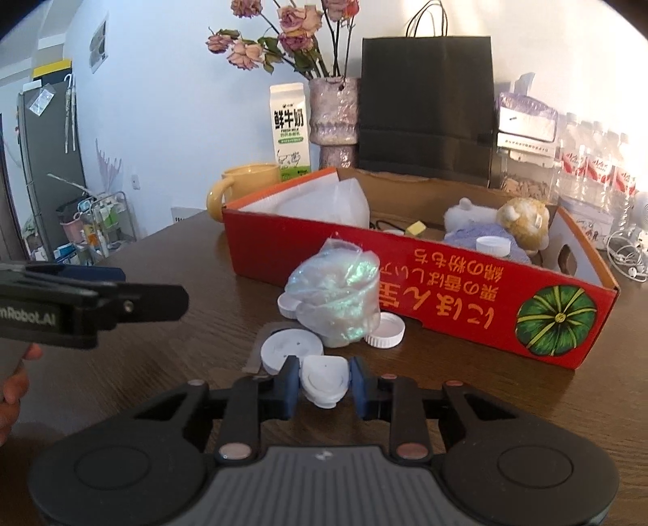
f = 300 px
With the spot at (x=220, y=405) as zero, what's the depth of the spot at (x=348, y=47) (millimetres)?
roughly 417 mm

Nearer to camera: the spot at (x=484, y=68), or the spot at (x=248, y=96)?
the spot at (x=484, y=68)

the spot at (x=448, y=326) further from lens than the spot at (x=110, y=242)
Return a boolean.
false

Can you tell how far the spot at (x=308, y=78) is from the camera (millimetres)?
roughly 518 mm

